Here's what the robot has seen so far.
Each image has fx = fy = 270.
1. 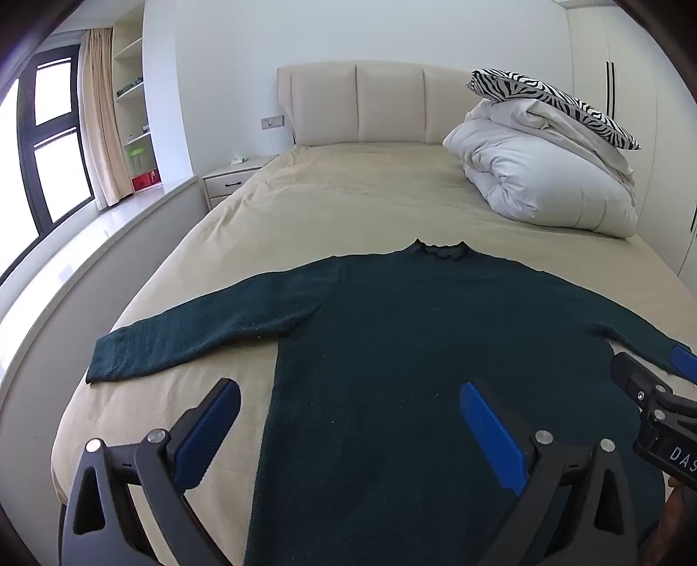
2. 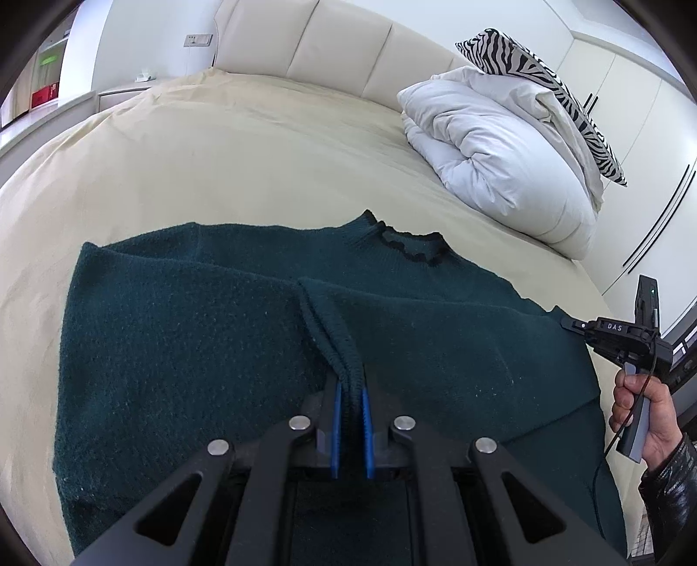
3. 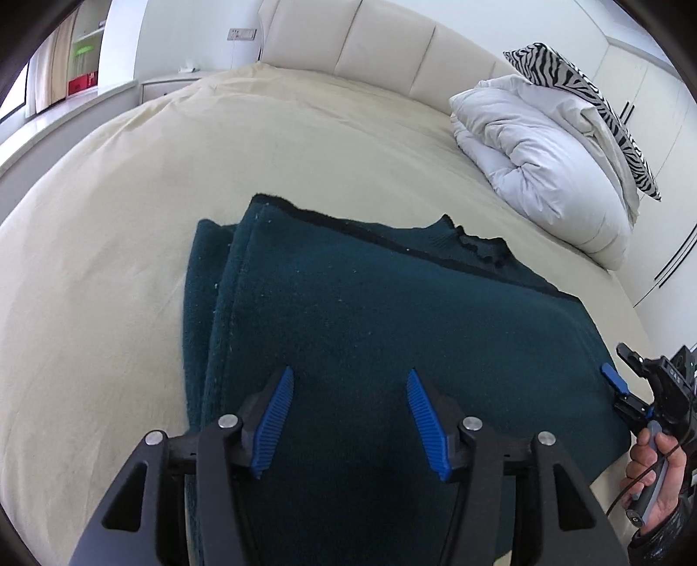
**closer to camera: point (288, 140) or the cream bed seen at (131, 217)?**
The cream bed seen at (131, 217).

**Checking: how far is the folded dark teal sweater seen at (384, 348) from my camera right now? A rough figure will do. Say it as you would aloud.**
Fourteen centimetres.

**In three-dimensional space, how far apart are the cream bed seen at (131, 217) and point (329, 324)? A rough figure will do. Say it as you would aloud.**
Seventeen centimetres.

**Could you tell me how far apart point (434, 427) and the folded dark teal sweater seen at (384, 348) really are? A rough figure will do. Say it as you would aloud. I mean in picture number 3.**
Six centimetres.

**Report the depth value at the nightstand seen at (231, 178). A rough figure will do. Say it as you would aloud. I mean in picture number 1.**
One hundred fifty-two centimetres.

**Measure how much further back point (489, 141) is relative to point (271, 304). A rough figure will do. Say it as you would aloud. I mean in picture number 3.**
Thirty-nine centimetres.

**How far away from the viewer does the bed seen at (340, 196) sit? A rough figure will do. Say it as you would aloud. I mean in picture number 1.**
Sixty-eight centimetres.

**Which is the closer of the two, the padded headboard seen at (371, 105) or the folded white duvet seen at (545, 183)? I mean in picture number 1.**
The folded white duvet.

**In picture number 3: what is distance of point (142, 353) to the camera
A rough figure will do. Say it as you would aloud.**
Ten centimetres.

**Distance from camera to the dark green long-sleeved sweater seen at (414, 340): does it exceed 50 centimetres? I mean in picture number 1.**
No.

